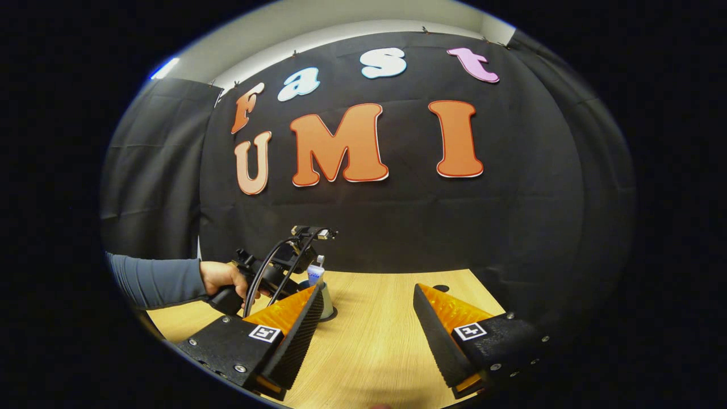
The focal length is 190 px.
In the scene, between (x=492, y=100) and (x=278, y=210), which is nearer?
(x=492, y=100)

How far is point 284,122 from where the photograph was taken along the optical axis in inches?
23.88

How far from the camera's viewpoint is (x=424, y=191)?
20.72 inches

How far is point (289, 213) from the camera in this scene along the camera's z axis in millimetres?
677

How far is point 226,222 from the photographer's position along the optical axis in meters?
0.784

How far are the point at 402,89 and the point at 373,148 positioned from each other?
27.4 cm

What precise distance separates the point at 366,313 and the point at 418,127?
24.06 inches

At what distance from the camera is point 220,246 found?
77.9 cm

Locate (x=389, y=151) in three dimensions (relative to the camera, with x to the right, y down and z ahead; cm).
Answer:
(7.0, -20.1, 52.4)

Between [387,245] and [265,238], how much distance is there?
0.562 metres

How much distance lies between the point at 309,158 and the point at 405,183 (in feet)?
1.140

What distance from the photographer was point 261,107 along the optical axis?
2.084 ft

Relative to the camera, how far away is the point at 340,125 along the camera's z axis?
546 mm

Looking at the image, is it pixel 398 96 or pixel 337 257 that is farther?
pixel 337 257

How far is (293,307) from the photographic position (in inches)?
3.95

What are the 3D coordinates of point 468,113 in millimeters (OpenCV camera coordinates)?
(326, -349, 433)

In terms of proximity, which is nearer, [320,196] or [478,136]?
[478,136]

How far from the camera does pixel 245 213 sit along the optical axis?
76.1 centimetres

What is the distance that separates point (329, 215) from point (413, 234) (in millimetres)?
297

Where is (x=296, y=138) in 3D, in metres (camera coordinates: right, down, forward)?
(-0.261, -0.303, 0.596)

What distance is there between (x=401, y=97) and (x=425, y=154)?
0.241 m
